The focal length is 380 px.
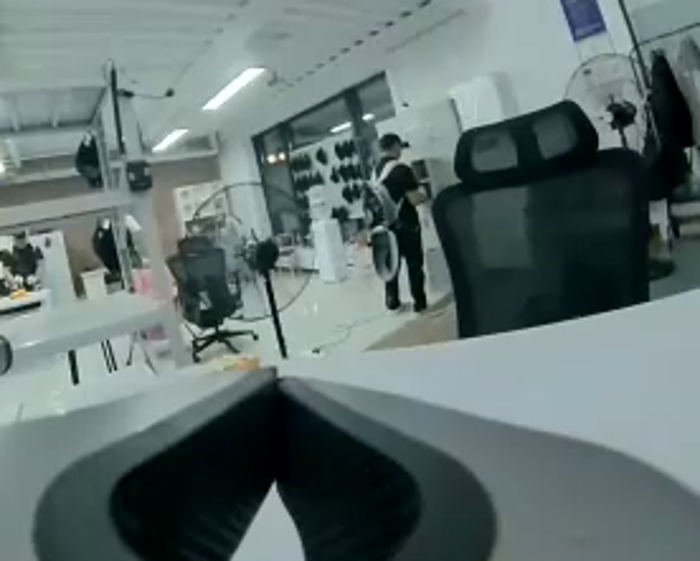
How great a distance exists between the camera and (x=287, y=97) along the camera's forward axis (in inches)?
179.61

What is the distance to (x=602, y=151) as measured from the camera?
822 mm

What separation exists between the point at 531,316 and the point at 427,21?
12.155ft

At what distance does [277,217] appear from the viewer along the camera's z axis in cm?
541.5

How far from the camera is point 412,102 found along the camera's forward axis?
4.050 metres

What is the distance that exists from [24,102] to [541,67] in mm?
3887

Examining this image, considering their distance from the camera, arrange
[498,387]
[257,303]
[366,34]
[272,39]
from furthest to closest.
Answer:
[257,303]
[366,34]
[272,39]
[498,387]

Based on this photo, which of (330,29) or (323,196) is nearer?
(330,29)

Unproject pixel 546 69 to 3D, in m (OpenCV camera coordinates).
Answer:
(1.870, -1.773, 3.009)

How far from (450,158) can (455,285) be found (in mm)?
2901

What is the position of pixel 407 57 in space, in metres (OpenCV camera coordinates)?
(0.735, -2.465, 3.853)

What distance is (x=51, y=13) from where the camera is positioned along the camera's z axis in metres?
1.622

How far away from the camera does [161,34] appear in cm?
244.0

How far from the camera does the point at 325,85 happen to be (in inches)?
174.21

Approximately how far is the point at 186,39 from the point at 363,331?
303.1cm

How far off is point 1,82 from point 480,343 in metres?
1.489

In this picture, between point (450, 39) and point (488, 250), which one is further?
point (450, 39)

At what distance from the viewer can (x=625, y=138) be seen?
222.6cm

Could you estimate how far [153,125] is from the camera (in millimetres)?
3862

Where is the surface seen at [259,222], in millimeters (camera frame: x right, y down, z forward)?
(-1237, -784, 5152)

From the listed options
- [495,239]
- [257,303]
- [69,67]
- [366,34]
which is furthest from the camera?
[257,303]

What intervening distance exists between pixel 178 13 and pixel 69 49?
38.44 inches

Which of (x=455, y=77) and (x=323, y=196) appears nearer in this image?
(x=455, y=77)
